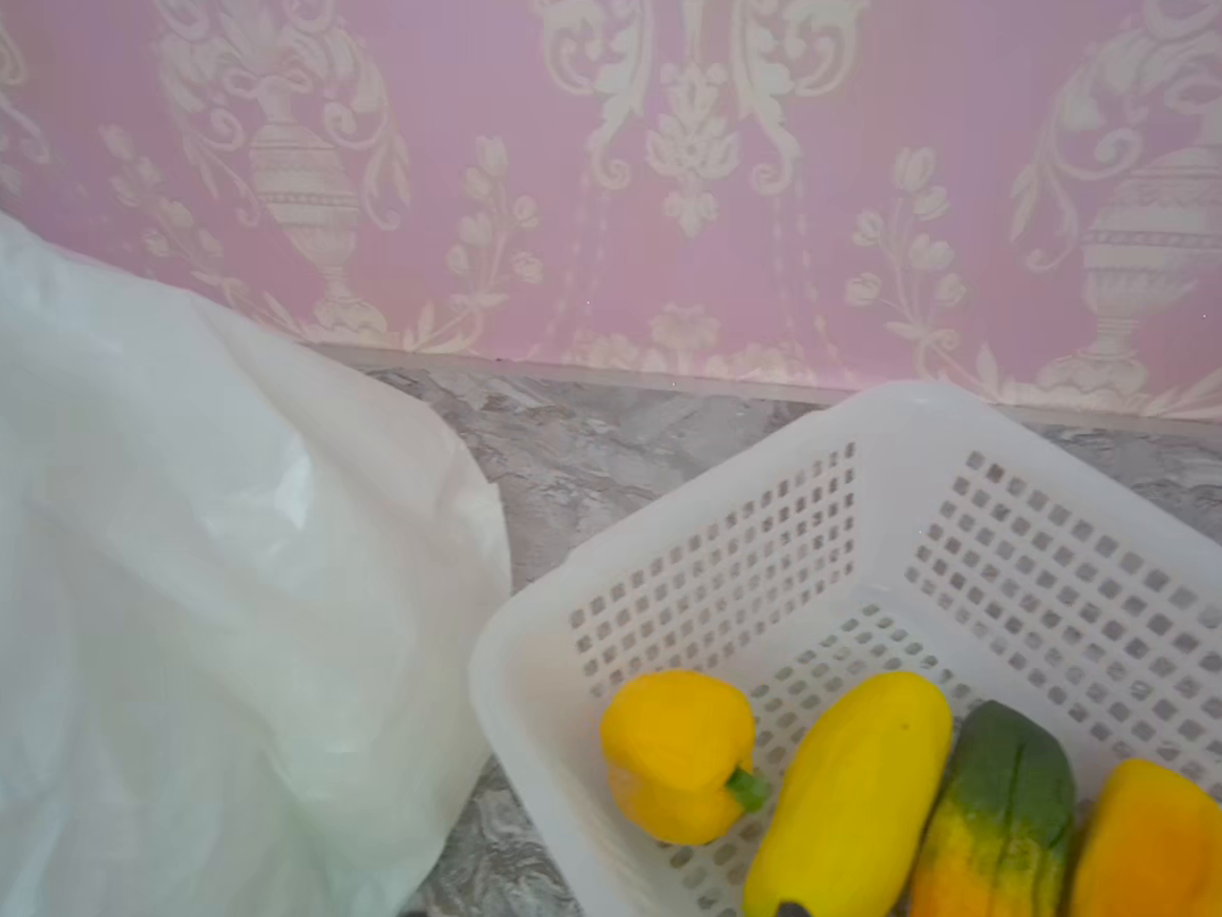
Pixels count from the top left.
Q1. To get the yellow pepper located at (675, 751) over to the white basket located at (893, 410), would it have to go right or left in the image?
A1. Right.

Q2. quick one: in the image, would the white basket located at (893, 410) go down or up to get to the yellow pepper located at (675, 751)?
A2. Down.

Q3. Compared with 100 mm, is the yellow pepper located at (675, 751) narrower? True or false?
A3. True.

Q4. the spot where the yellow pepper located at (675, 751) is: what camera-relative move (left/right, up/down, forward/back) gets the yellow mango located at (851, 801) there?
A4. 68 mm to the left, 17 mm up, 5 mm forward.

